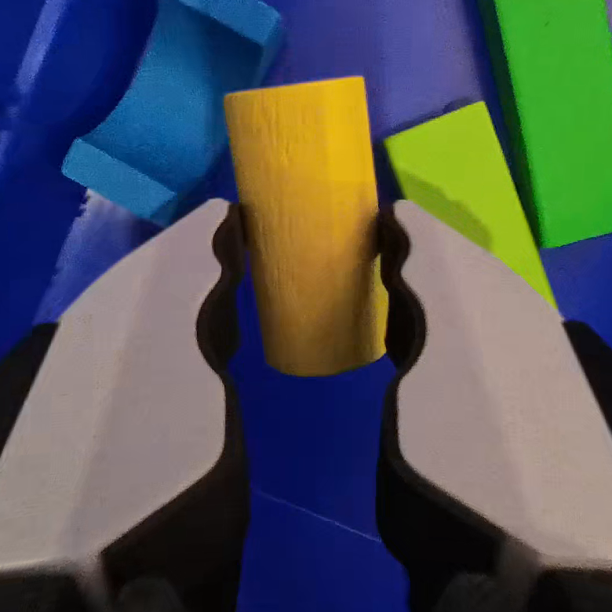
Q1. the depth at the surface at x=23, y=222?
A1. around 15.8 cm

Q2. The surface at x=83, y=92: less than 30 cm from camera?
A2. yes

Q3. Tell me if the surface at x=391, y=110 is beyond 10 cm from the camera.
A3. yes

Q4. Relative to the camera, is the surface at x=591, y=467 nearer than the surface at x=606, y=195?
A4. yes

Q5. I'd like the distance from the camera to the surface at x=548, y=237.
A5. around 17.3 cm

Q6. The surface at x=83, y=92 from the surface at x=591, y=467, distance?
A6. around 14.1 cm

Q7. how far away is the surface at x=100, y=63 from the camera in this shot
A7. around 15.7 cm

